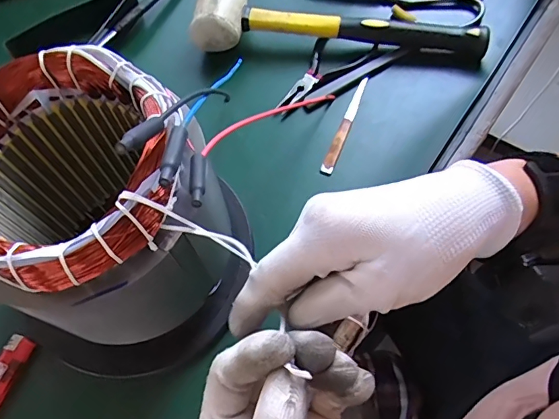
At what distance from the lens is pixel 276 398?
0.624ft

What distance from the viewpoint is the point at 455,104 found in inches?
18.75

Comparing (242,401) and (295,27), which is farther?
(295,27)

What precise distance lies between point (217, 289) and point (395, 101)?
261mm

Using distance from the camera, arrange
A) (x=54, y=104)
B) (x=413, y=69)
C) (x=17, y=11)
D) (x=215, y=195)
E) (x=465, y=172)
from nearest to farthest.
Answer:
1. (x=465, y=172)
2. (x=54, y=104)
3. (x=215, y=195)
4. (x=413, y=69)
5. (x=17, y=11)

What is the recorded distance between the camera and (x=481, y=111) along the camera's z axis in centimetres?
45.2

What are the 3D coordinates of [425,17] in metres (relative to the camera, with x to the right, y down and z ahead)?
(0.157, -0.206, 0.518)

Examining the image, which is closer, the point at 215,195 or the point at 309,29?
the point at 215,195

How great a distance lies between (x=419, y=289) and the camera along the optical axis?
0.207 m

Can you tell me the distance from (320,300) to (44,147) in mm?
211

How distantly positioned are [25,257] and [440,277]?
190 mm

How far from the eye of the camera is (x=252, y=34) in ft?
1.576

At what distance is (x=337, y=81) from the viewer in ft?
1.532

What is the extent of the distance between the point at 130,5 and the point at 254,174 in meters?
0.250

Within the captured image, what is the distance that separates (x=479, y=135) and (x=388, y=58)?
118 mm

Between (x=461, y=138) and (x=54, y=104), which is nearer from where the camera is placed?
(x=54, y=104)

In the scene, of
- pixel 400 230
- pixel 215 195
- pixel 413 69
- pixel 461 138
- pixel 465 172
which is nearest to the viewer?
pixel 400 230

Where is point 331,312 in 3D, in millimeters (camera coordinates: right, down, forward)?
(25, 49, 218)

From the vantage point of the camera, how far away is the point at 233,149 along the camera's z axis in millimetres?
429

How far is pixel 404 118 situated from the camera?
1.545 ft

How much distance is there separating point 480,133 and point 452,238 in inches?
10.87

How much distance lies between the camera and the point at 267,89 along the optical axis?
0.501 metres

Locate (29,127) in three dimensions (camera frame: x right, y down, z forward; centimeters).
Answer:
(-15.6, -5.1, 28.7)
